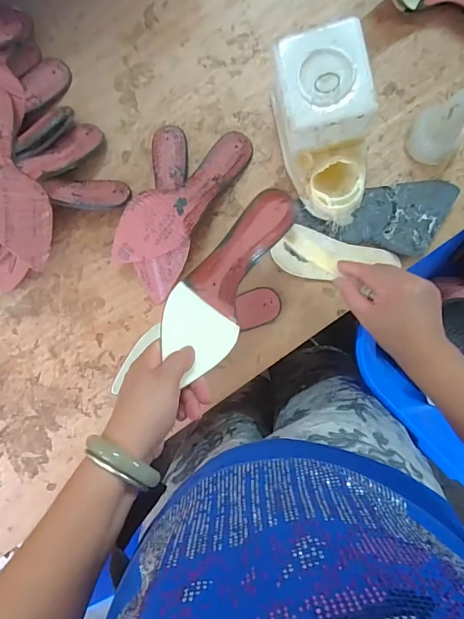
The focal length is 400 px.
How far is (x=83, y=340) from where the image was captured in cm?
63.2

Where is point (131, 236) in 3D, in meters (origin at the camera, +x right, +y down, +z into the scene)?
(-0.143, -0.104, 0.571)

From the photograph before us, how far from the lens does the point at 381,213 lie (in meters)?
0.564

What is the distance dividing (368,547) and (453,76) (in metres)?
0.609

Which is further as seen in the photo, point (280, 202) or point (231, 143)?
point (231, 143)

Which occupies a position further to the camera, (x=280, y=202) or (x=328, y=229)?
(x=328, y=229)

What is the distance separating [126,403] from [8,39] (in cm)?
57.0

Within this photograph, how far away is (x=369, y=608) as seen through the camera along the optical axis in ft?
0.583

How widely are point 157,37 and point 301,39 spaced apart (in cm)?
26.0

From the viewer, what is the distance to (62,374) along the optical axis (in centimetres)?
64.0

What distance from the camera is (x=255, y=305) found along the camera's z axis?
587 mm

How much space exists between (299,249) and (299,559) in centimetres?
34.5

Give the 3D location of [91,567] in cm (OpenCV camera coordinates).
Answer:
(-10.7, 19.7, 30.9)

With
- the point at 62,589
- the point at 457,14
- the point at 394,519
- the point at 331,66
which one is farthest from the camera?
the point at 457,14

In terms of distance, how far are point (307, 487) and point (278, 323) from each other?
1.063 ft

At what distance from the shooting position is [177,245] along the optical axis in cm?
56.5

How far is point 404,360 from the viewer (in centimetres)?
40.1

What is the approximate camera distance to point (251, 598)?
20.2 cm

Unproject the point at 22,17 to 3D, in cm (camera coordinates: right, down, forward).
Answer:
(-31.5, -43.9, 60.7)

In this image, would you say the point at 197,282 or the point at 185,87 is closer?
the point at 197,282

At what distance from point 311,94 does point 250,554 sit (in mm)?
458

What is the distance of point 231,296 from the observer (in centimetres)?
46.0

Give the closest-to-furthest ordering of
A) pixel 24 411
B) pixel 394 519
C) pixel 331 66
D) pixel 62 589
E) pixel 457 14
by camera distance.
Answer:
pixel 394 519 → pixel 62 589 → pixel 331 66 → pixel 457 14 → pixel 24 411
